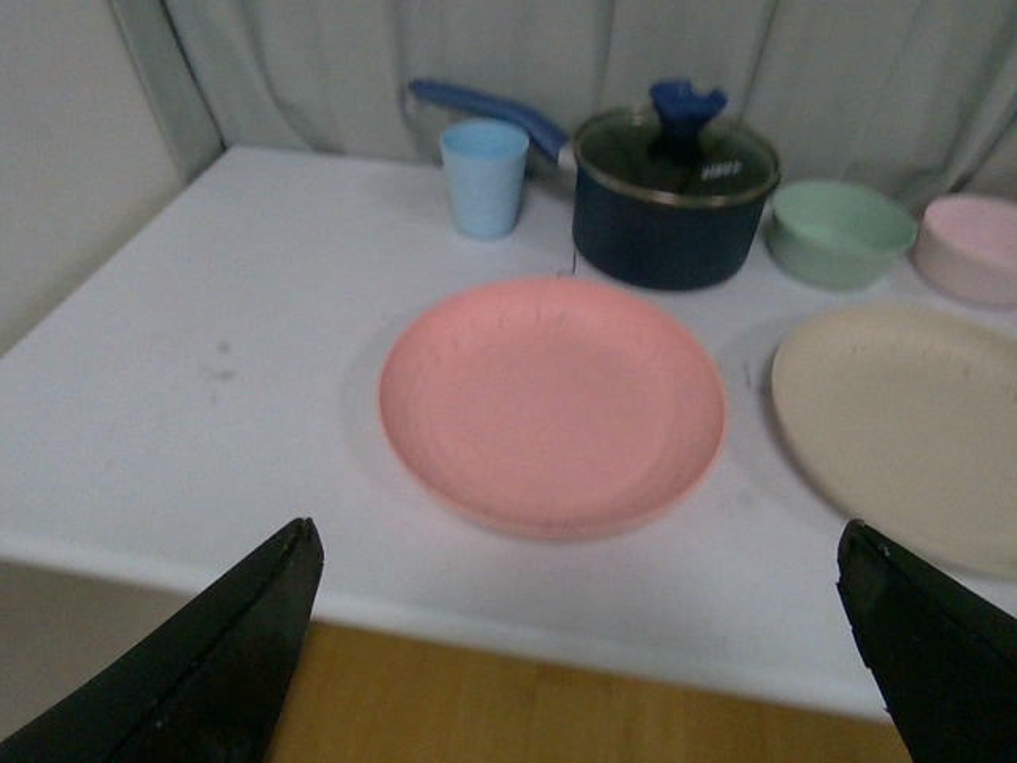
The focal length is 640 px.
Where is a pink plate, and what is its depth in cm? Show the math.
Location: (550, 399)
Endpoints: (378, 407), (725, 407)
Size in the image = 725 - 378 = 347 px
Real size ~ 22.4 cm
Distance = focal length * real size / size in the image = 640 * 22.4 / 347 = 41.3 cm
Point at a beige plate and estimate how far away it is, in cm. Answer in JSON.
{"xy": [906, 422], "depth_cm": 43.2}
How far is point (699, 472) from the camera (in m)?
0.372
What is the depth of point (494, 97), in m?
0.578
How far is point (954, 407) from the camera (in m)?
0.441
